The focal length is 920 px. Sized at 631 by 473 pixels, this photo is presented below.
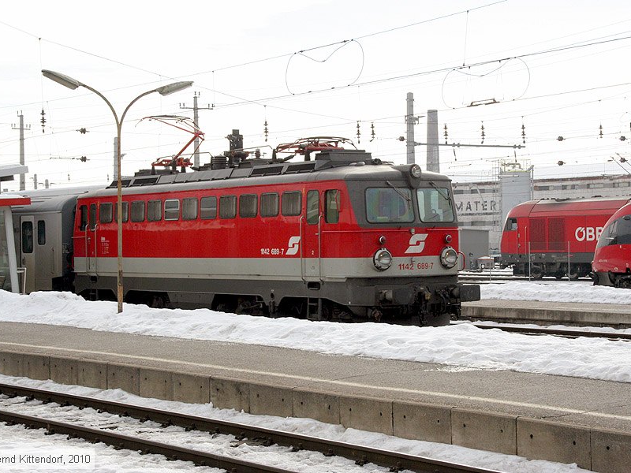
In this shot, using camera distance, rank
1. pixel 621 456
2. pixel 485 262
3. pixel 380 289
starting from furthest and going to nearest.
1. pixel 485 262
2. pixel 380 289
3. pixel 621 456

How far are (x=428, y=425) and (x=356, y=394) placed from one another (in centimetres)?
111

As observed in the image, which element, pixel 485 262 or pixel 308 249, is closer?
pixel 308 249

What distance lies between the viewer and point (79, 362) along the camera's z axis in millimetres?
13920

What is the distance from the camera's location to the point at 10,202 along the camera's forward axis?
1014 inches

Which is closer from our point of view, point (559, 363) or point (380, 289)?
point (559, 363)

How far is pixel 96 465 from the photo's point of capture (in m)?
9.01

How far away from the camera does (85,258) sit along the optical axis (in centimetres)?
2518

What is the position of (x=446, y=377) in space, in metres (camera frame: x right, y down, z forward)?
(1.64, 1.76, 11.51)

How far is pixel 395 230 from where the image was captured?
18.5 metres

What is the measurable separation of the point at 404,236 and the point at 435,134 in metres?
34.9

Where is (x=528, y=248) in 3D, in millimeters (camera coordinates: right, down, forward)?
(9633, 554, 41662)

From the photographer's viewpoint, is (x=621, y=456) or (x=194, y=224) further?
(x=194, y=224)

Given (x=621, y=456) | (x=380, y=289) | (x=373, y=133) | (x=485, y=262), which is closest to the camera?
(x=621, y=456)

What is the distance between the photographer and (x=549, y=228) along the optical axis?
40595 millimetres

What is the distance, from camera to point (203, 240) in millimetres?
21344

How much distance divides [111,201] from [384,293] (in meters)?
9.50

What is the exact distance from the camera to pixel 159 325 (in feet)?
59.7

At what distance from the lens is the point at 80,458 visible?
30.9 feet

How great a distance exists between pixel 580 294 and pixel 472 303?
12.3ft

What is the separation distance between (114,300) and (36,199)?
6.84 metres

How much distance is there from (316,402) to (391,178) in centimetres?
879

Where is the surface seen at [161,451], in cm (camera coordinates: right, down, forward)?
(-160, 223, 956)
